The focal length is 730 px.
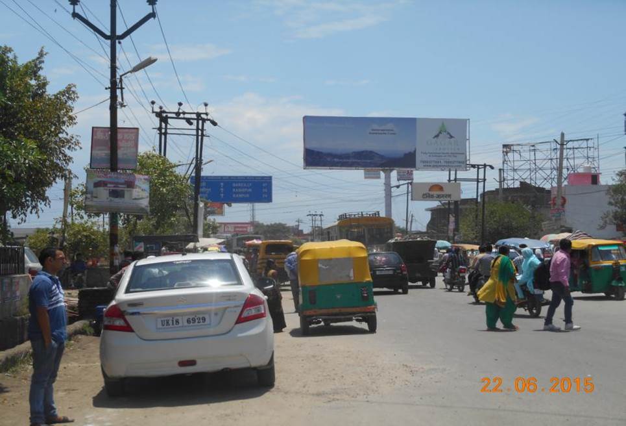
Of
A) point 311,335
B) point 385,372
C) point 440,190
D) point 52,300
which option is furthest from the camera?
point 440,190

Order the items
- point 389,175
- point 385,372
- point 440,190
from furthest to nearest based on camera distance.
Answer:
point 440,190 > point 389,175 > point 385,372

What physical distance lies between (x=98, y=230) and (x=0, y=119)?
27.8 m

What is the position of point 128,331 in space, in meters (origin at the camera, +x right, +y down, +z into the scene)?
(-1.99, 1.28, 7.85)

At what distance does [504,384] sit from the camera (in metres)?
8.41

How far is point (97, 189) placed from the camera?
21.7 meters

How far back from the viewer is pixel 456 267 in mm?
29062

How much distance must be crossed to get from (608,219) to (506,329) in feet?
168

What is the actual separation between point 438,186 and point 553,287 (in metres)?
50.8

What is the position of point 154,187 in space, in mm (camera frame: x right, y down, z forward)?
(-8730, -1372, 40031)

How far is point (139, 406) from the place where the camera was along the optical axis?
796 centimetres

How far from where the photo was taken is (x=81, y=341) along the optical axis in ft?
46.2

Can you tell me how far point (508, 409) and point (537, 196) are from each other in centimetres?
7612

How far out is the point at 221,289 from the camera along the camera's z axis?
8.11 meters

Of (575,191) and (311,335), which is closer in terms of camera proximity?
(311,335)

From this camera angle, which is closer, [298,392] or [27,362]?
[298,392]

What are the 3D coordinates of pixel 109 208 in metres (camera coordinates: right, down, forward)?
(-6.14, -0.15, 21.97)

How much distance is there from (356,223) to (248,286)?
30836mm

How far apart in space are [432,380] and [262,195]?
47248mm

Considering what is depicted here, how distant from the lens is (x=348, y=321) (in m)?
15.1

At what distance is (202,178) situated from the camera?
57.0m

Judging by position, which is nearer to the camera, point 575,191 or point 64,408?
point 64,408

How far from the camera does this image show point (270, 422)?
22.7 ft
